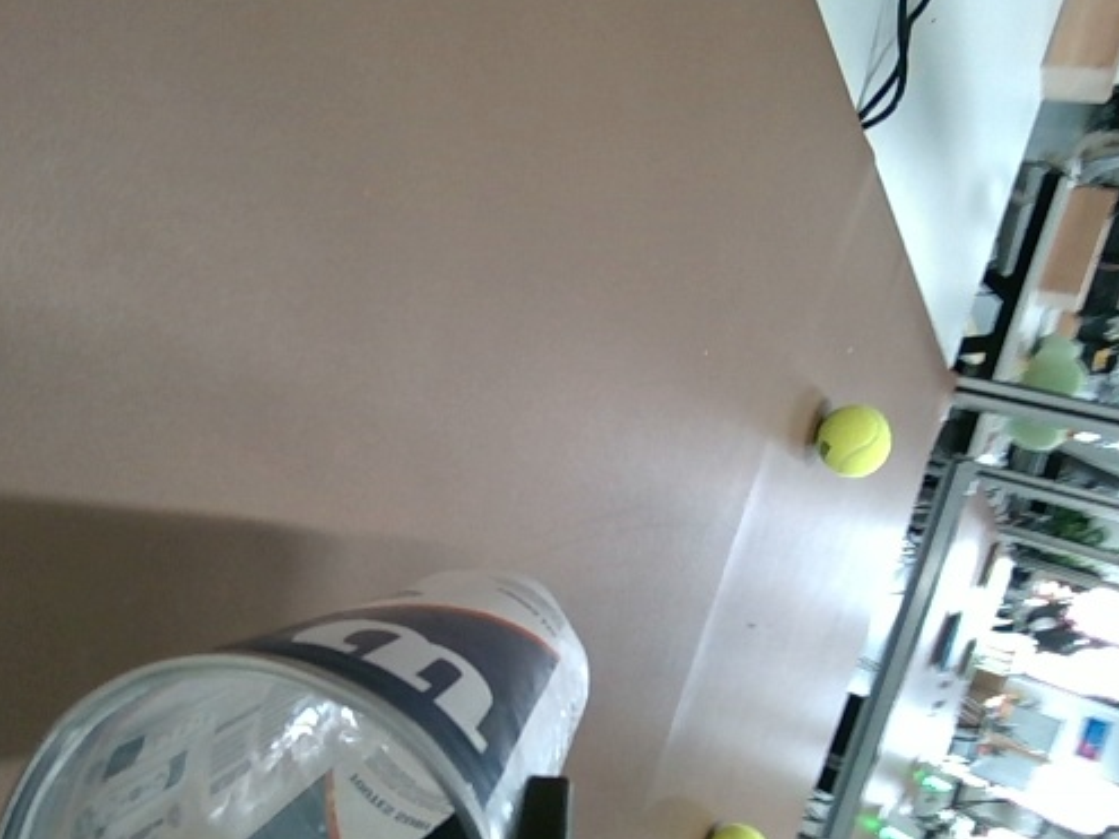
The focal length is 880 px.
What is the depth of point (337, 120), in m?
0.286
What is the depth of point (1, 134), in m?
0.208
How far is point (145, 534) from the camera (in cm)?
27.2
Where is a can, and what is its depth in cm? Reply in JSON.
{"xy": [297, 749], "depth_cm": 20.5}
